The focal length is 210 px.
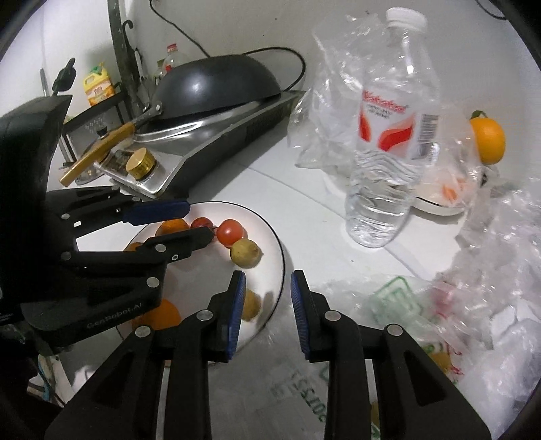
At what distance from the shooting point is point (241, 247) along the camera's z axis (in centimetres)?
18.2

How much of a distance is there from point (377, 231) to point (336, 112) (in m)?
0.134

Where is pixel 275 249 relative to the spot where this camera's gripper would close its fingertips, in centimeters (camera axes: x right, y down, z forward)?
(0.6, -1.2, 4.8)

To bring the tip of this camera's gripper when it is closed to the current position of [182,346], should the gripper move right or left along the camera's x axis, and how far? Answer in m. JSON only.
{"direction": "left", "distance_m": 0.031}

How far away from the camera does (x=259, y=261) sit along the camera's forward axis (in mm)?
188

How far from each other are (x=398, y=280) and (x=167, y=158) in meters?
0.282

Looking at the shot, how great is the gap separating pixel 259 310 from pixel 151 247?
92 mm

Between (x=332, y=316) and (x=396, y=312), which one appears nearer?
(x=332, y=316)

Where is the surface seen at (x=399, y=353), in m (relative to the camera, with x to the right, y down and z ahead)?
(0.046, 0.046, 0.051)

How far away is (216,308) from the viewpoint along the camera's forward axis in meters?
0.086

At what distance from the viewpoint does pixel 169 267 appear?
20.1 cm

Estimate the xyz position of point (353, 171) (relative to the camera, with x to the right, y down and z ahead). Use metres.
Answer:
(0.081, -0.047, 0.181)

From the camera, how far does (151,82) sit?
2.239 ft

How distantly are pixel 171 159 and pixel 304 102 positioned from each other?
19.1 cm

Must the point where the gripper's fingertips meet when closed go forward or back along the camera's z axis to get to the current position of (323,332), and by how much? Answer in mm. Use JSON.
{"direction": "back", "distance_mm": 58}

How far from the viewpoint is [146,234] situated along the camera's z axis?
0.210 meters

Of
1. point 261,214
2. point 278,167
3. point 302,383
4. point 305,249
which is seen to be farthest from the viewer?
point 278,167

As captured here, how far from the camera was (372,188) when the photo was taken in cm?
16.0

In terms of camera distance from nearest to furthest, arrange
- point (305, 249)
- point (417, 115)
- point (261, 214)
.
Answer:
point (417, 115)
point (305, 249)
point (261, 214)

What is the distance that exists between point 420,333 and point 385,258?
9.0 cm

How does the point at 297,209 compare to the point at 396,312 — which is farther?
the point at 297,209

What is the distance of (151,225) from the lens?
0.214 m

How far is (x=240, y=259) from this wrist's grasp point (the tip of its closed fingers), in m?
0.059

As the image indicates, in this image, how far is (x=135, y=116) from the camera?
77.4 cm

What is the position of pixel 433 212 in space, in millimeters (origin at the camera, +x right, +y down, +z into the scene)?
(207, -12, 199)

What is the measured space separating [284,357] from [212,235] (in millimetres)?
112

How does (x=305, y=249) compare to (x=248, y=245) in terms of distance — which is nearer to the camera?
(x=248, y=245)
